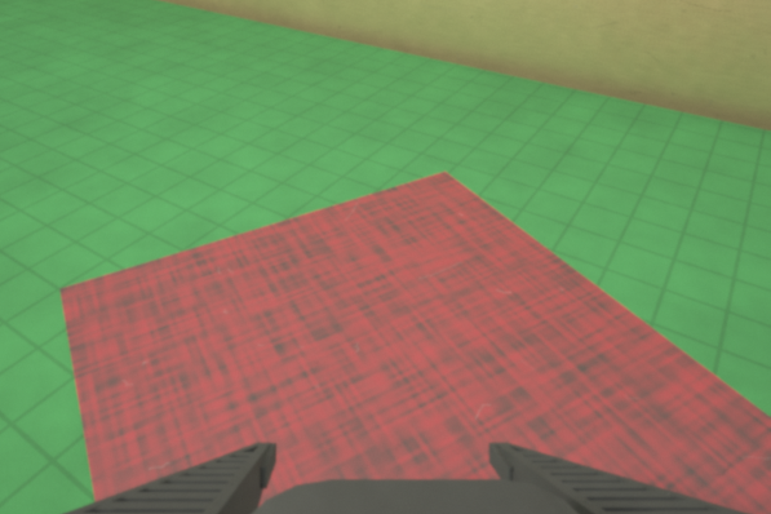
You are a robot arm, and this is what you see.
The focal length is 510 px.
[request] How far must the end effector move forward until its tips are level with the spot at x=180, y=216? Use a full sentence.
[reply] For the fingertips to be even with the spot at x=180, y=216, the arm must advance 21.6 cm.
[request] Starting from the current fingertip position, how should the arm move in the gripper frame to reach the spot at x=304, y=304? Use a full sentence.
[reply] The three-part move needed to put the fingertips on the spot at x=304, y=304 is 3.5 cm to the left, 2.9 cm up and 14.4 cm forward.
[request] Operator check: the spot at x=107, y=255 left or right of TCP? Use a full sentence.
[reply] Horizontally, the spot at x=107, y=255 is offset from the gripper to the left.
[request] how about the spot at x=180, y=216, up or down from the gripper's centerline in the gripper cam? Use a full sentence.
[reply] Pointing the TCP at the spot at x=180, y=216 means moving it in the image up.
[request] Teleop check — nudging the hand 10 cm forward, would it still be short of the spot at x=107, y=255?
[reply] Yes.
